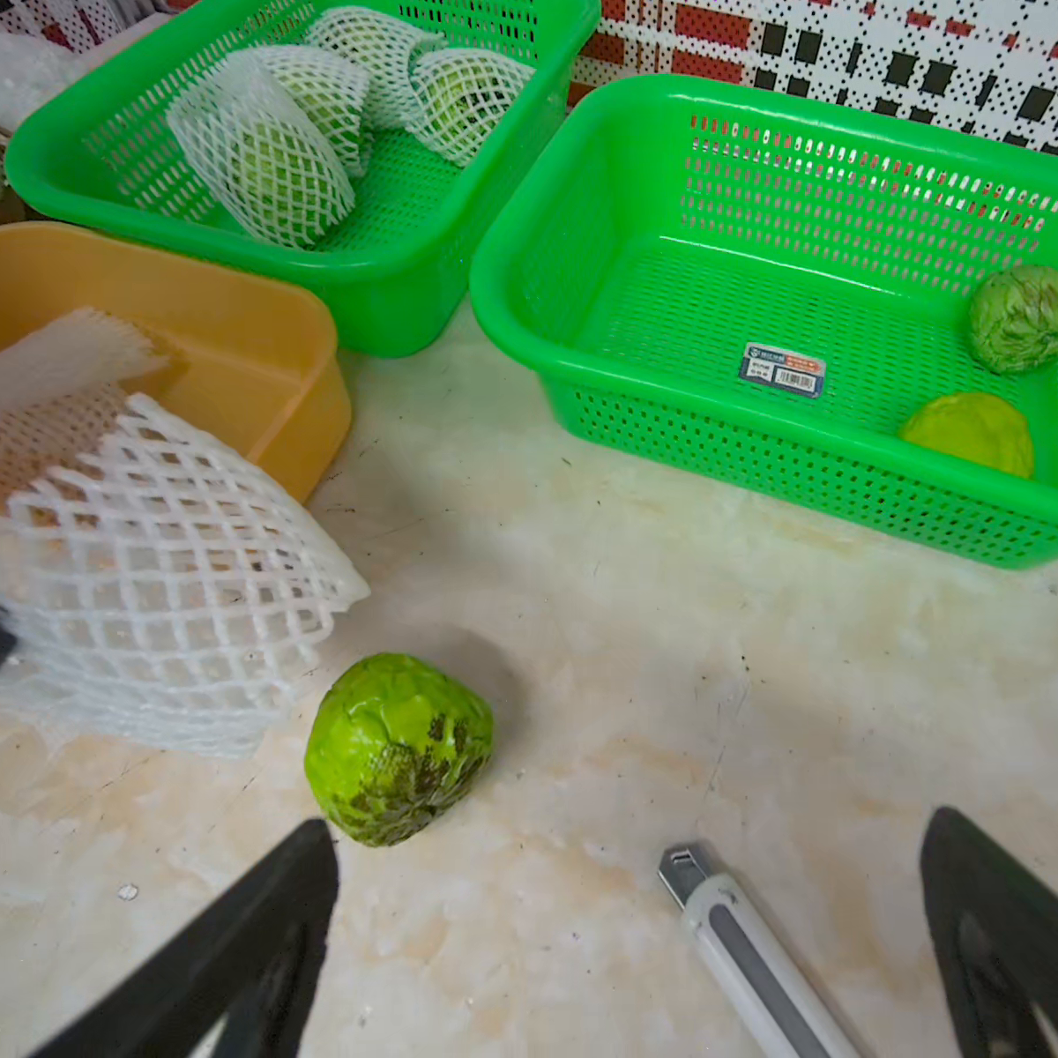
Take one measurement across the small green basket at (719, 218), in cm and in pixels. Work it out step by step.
Real size ≈ 24.6 cm
Edge pixels: (831, 513), (944, 130)
Size in pixels = √((944 − 831)² + (513 − 130)²) = 399 px
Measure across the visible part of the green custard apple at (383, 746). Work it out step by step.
Real size ≈ 6.5 cm
Edge pixels: (321, 704), (461, 798)
Size in pixels = √((461 − 321)² + (798 − 704)²) = 169 px
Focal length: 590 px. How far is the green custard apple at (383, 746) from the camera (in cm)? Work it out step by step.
Distance from the camera = focal length × real size / size in pixels = 590 × 6.5 / 169 = 22.7 cm
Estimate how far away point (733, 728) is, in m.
0.288
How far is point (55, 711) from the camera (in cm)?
17.2
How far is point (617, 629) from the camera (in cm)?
31.0
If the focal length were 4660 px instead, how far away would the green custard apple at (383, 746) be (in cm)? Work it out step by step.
Distance from the camera = focal length × real size / size in pixels = 4660 × 6.5 / 169 = 179.2 cm
